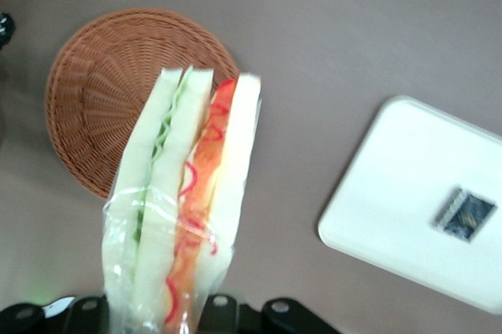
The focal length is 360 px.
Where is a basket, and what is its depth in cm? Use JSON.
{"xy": [98, 103], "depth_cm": 55.8}
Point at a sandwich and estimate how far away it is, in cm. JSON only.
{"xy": [180, 206], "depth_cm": 13.7}
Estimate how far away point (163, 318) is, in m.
0.118
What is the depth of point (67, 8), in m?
0.533
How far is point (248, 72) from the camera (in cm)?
54.2
